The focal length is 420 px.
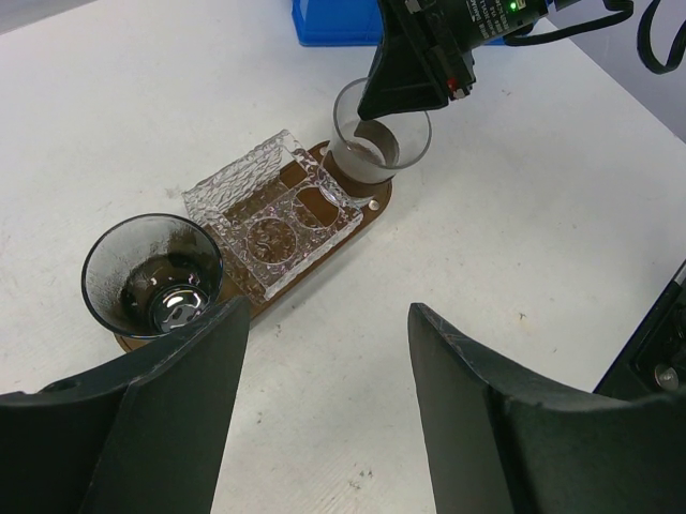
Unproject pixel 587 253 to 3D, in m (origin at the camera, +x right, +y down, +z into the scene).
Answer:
(0.299, -0.010, 0.506)

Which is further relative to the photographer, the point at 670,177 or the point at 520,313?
the point at 670,177

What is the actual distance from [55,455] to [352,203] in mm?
296

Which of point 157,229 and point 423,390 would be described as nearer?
point 423,390

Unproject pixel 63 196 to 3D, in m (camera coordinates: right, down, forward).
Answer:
(-0.264, -0.062, 0.397)

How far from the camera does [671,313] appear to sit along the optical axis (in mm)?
489

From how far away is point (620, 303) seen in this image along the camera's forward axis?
49.1cm

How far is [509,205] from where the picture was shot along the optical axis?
0.506 metres

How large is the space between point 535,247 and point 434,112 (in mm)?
208

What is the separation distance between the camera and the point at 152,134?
1.440ft

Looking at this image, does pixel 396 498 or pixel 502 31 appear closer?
pixel 502 31

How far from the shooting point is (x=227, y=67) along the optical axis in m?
0.489

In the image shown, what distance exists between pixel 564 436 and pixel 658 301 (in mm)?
583

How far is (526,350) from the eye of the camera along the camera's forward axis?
1.456ft

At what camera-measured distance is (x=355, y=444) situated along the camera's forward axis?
14.80 inches

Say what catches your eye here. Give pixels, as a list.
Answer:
- textured clear glass holder [273, 209]
- clear glass cup [381, 139]

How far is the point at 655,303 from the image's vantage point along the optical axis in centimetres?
50.7

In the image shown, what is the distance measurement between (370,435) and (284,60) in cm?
43.4
